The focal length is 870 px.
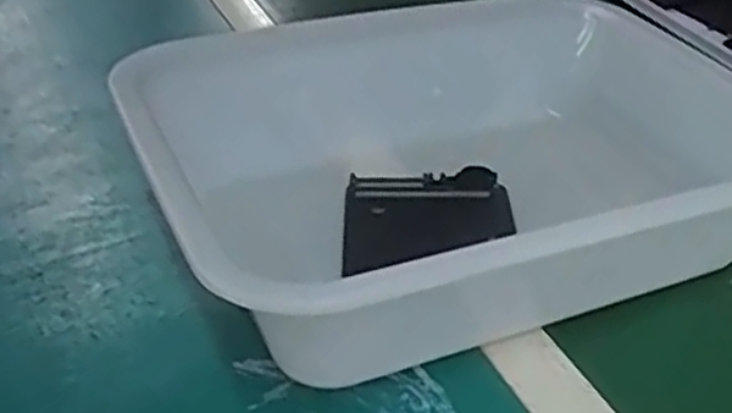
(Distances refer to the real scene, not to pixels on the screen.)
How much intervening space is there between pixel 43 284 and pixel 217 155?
0.433 feet

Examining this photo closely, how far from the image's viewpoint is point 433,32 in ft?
2.086

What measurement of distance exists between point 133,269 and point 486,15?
12.03 inches

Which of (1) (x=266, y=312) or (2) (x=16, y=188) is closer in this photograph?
(1) (x=266, y=312)

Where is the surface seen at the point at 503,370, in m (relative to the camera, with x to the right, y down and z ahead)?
(0.074, 0.089, 0.464)

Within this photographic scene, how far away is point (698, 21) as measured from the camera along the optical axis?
2.694ft

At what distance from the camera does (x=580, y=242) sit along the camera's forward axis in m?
0.412

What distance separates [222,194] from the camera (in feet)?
1.837

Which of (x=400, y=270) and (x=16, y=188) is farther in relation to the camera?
(x=16, y=188)

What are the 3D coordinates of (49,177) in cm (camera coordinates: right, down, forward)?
(-22.4, -1.9, 67.6)

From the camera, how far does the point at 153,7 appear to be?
1071 millimetres

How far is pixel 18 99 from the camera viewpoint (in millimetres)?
777

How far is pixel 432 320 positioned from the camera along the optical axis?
424 mm

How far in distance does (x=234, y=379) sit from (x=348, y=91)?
220mm

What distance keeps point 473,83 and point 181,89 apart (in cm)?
22.5

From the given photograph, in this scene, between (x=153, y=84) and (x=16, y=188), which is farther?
(x=16, y=188)

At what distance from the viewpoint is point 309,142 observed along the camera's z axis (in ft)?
1.944

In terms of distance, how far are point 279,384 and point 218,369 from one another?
37 mm

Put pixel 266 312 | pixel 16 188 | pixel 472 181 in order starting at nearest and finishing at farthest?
pixel 266 312
pixel 472 181
pixel 16 188

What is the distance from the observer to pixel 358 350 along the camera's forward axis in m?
0.419

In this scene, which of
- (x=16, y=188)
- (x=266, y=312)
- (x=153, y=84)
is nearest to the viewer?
(x=266, y=312)

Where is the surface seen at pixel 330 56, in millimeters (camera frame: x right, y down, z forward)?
(-22, -98, 594)
